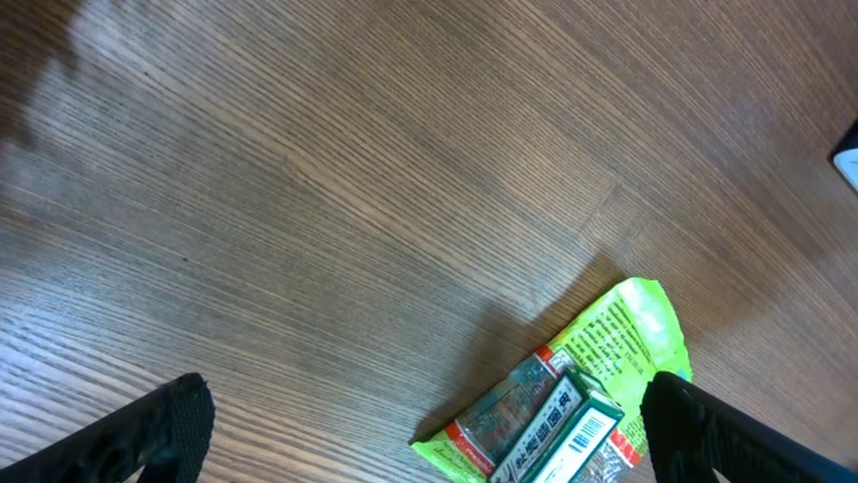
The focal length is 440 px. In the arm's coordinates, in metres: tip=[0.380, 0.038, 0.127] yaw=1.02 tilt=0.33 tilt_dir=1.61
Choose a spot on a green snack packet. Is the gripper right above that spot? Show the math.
Green snack packet: at (621, 341)
Going straight down, the gripper lands at: (355, 235)
Offset right in the image ≈ 0.165 m
Offset up in the image ≈ -0.077 m
Image right, in the arm's axes = (cos(yaw), sin(yaw)) = (cos(1.02), sin(1.02)) = (0.523, 0.852)
Image up, in the arm's axes = (-sin(yaw), cos(yaw)) = (-0.852, 0.523)
Move = offset right × image right + offset up × image up = 0.165 × (0.523, 0.852) + (-0.077) × (-0.852, 0.523) = (0.152, 0.100) m
Target = tip + move = (0.380, 0.038) + (0.152, 0.100) = (0.532, 0.138) m
Length of the move = √(0.152² + 0.100²) = 0.182 m
Lined up (within 0.02 m)? 0.182 ≥ 0.02, so no
